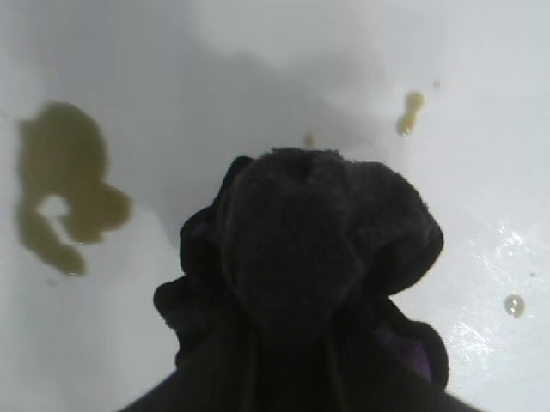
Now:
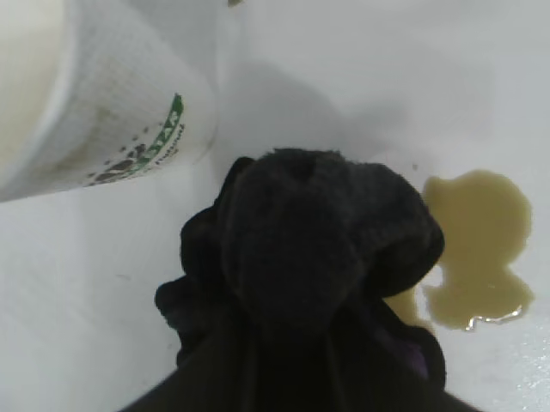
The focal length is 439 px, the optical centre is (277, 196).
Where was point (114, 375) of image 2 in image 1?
out of view
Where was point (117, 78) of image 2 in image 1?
out of view
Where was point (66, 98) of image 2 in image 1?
out of view
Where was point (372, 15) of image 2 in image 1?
out of view
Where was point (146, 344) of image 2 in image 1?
out of view
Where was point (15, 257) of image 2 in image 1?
out of view
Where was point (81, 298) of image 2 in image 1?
out of view
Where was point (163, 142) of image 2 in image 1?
out of view
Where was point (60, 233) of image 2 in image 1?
out of view
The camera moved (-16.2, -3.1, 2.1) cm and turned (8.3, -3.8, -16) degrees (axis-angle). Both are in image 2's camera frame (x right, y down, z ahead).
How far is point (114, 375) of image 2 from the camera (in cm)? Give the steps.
Match in image 1: out of view, so can't triangulate
Estimated depth ≈ 22.0 cm
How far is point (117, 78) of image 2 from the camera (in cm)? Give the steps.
Match in image 1: out of view, so can't triangulate
Estimated depth ≈ 11.2 cm
